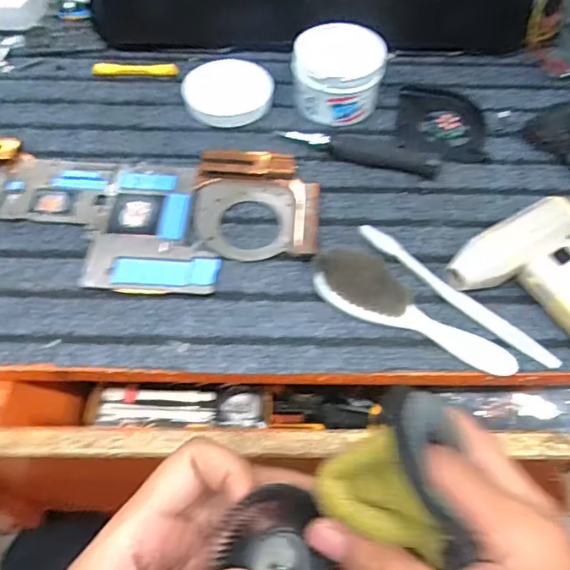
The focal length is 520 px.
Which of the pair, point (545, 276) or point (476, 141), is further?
point (476, 141)

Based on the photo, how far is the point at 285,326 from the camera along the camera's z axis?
0.368 m

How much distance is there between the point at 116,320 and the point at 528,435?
0.288 meters

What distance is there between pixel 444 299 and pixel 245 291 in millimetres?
144

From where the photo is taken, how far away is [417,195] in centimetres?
43.6

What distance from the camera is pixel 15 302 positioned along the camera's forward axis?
0.370 meters

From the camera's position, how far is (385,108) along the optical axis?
0.492m

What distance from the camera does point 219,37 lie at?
1.762 ft

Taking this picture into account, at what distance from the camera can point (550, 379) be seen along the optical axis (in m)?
0.355

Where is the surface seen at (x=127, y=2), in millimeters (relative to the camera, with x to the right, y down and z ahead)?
(-154, -275, 507)

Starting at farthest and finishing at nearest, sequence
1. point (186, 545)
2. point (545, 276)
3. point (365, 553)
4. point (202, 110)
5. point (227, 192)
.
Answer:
1. point (202, 110)
2. point (227, 192)
3. point (545, 276)
4. point (186, 545)
5. point (365, 553)

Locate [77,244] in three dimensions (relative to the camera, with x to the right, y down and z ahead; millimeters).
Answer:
(-158, -31, 397)

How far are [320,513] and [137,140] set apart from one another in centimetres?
37.0

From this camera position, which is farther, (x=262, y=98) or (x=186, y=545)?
(x=262, y=98)

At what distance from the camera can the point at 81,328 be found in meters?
0.362

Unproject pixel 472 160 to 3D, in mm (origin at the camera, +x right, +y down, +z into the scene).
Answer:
(166, -111, 460)

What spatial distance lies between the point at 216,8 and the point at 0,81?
222mm

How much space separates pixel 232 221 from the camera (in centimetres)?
41.3

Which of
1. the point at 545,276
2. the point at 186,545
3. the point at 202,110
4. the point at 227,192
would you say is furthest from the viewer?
the point at 202,110

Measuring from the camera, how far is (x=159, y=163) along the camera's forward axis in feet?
1.466

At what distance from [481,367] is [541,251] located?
0.314 ft

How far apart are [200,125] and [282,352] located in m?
0.235

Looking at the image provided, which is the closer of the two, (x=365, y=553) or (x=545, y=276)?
(x=365, y=553)
